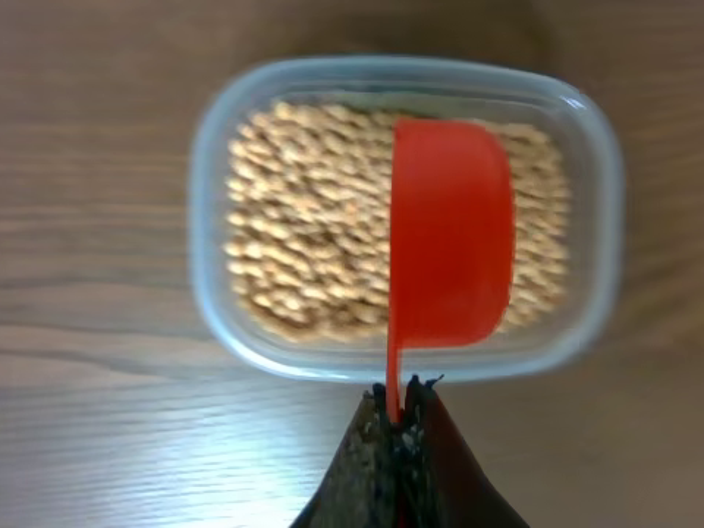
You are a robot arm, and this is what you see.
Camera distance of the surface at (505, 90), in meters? 0.179 meters
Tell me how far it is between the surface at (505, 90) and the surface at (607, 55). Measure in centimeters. 11.3 centimeters
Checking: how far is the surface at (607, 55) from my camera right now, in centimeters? 24.5 centimeters
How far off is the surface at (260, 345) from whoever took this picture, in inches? 7.0 inches
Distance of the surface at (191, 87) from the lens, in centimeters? 23.5 centimeters
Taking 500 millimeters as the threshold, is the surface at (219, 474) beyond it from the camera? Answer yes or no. no
